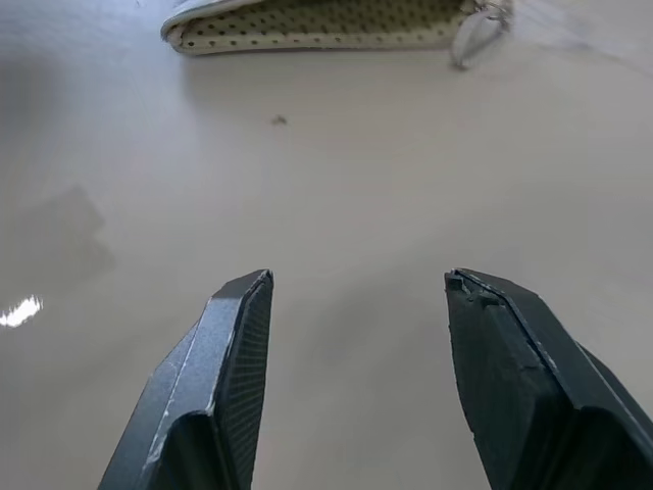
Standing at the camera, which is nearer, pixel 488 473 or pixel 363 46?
pixel 488 473

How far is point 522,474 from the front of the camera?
0.208 ft

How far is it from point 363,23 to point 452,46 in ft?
0.215

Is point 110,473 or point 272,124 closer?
point 110,473

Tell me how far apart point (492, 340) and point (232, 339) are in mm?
46

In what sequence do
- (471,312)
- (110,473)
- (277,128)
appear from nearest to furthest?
(110,473) → (471,312) → (277,128)

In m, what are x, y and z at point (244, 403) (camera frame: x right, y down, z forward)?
(-0.013, 0.028, 0.069)

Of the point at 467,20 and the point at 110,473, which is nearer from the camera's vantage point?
the point at 110,473

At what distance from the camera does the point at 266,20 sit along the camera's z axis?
0.865 ft

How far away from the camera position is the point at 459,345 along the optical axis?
8.9 centimetres

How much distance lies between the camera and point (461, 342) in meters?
0.088

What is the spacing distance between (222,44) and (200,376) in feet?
0.832

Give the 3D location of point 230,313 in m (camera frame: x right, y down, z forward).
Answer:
(-0.017, 0.013, 0.074)

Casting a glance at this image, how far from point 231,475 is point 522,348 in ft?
0.167

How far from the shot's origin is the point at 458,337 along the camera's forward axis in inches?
3.56

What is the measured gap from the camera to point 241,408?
68 millimetres

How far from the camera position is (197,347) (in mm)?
67

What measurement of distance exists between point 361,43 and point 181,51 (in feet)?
0.400

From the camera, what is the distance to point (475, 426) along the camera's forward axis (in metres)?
0.077

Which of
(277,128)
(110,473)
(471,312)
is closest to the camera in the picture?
(110,473)

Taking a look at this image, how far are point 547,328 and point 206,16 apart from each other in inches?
10.89

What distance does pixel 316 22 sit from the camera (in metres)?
0.268

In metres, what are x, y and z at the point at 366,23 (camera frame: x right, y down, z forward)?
(0.031, -0.151, 0.272)
